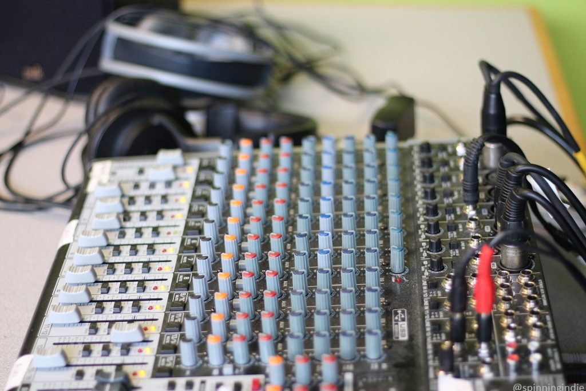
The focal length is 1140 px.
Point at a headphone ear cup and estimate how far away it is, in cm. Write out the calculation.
Location: (137, 130)
Edge pixels: (87, 141), (185, 119)
Apparent size = √((185 − 87)² + (141 − 119)²) = 100 px
Actual size ≈ 8.3 cm
Distance from the camera = focal length × actual size / apparent size = 1140 × 8.3 / 100 = 94.6 cm
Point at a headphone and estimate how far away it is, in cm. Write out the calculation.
Location: (167, 122)
Edge pixels: (87, 119), (315, 126)
Apparent size = √((315 − 87)² + (126 − 119)²) = 228 px
Actual size ≈ 19.4 cm
Distance from the camera = focal length × actual size / apparent size = 1140 × 19.4 / 228 = 97.0 cm
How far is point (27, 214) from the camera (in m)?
0.96
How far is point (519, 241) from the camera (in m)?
0.74
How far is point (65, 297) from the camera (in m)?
0.76
